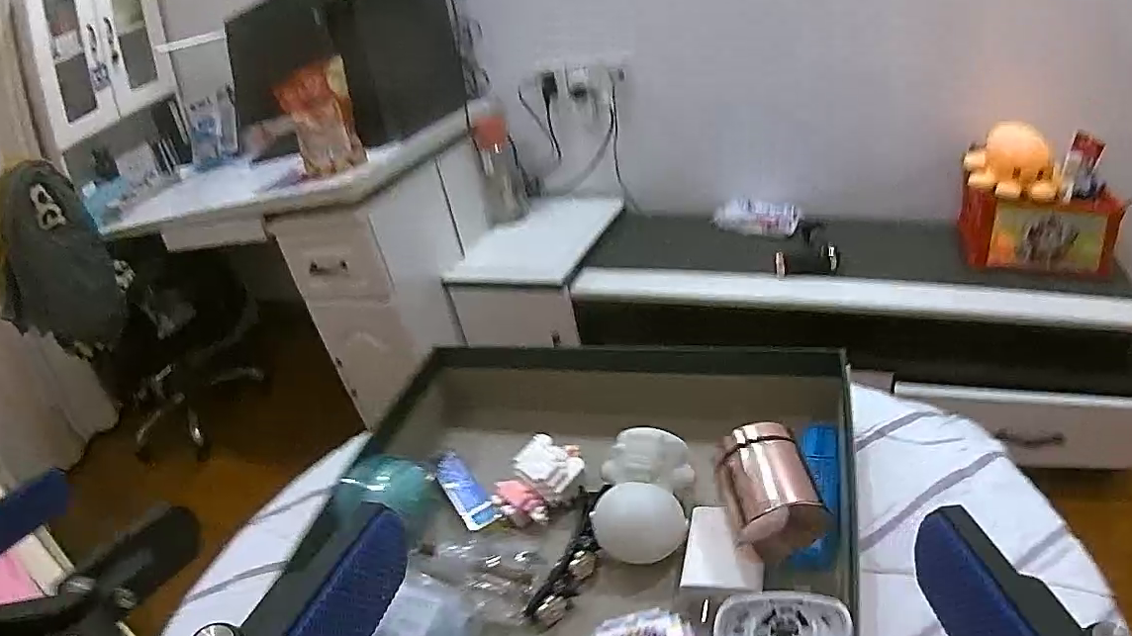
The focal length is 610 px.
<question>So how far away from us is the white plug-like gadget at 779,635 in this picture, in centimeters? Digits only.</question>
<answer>23</answer>
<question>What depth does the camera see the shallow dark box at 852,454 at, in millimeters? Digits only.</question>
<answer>292</answer>
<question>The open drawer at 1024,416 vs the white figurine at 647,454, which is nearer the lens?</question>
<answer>white figurine</answer>
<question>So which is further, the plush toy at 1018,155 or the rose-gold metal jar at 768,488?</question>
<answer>plush toy</answer>
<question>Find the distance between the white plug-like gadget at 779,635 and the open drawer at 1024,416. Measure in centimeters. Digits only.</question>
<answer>102</answer>
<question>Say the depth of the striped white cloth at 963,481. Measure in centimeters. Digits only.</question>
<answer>32</answer>
